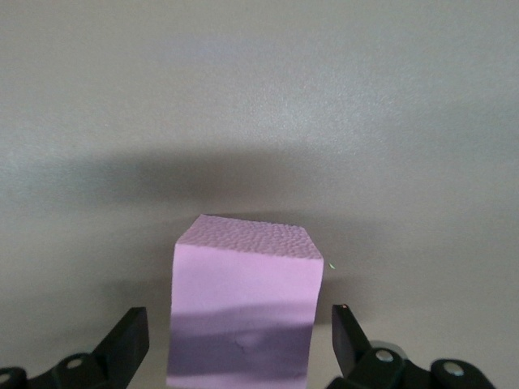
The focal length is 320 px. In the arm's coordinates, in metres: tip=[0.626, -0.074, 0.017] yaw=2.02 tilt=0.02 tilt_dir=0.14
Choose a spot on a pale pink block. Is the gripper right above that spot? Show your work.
Pale pink block: pixel (247, 277)
Where the gripper would land: (240, 309)
Offset right in the picture ≈ 0.006 m
Offset up in the picture ≈ 0.034 m
Picture right, in the arm's axes = (cos(yaw), sin(yaw)) = (cos(2.02), sin(2.02)) = (-0.434, 0.901)
Picture up, in the arm's axes = (-sin(yaw), cos(yaw)) = (-0.901, -0.434)
Move = offset right × picture right + offset up × picture up = 0.006 × (-0.434, 0.901) + 0.034 × (-0.901, -0.434) = (-0.033, -0.009) m
New position = tip + move = (0.626, -0.074) + (-0.033, -0.009) = (0.593, -0.083) m
Distance to move = √((-0.033)² + (-0.009)²) = 0.034 m
Lined up (within 0.02 m)? 0.034 ≥ 0.02, so no
